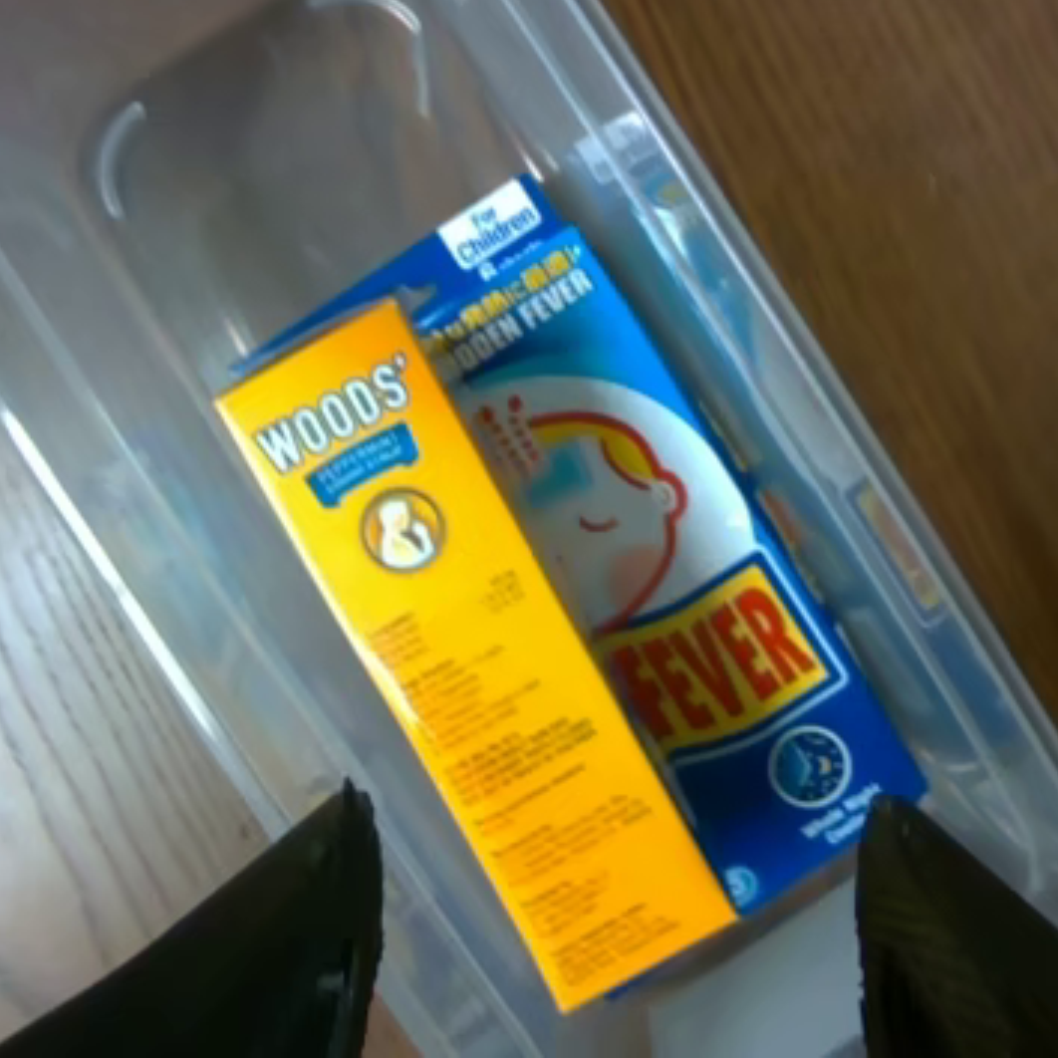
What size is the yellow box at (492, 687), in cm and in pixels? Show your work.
Physical span ≈ 14.3 cm
Opposite edges: (302, 348), (651, 968)
Span in the image = √((651 − 302)² + (968 − 348)²) = 711 px
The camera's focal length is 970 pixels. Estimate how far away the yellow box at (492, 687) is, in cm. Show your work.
Depth = focal length × physical span ÷ span in the image = 970 × 14.3 ÷ 711 = 19.5 cm
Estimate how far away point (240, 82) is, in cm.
26.9
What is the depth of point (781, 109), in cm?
27.7
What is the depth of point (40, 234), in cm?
26.6
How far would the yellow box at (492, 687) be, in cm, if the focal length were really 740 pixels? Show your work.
Depth = focal length × physical span ÷ span in the image = 740 × 14.3 ÷ 711 = 14.9 cm
